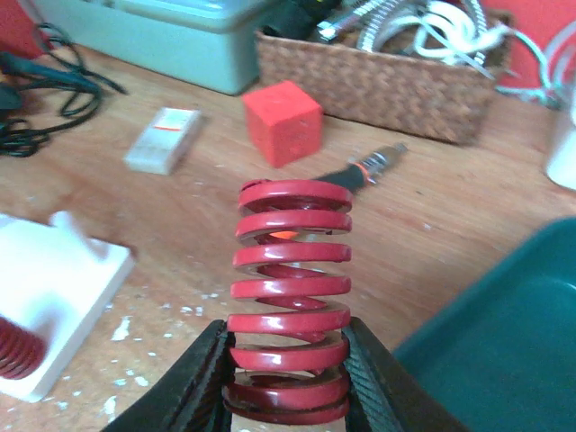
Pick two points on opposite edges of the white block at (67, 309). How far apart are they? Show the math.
Actual size ≈ 10.8 cm
Opposite edges: (67, 212), (67, 364)
Apparent size = 364 − 212 = 152 px
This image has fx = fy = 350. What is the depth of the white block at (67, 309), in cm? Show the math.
Distance from the camera = focal length × actual size / apparent size = 350 × 10.8 / 152 = 24.9 cm
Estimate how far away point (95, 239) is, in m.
0.298
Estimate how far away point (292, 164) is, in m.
0.376
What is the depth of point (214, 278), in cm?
28.9
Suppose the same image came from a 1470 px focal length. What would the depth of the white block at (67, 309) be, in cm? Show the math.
Distance from the camera = focal length × actual size / apparent size = 1470 × 10.8 / 152 = 104.4 cm
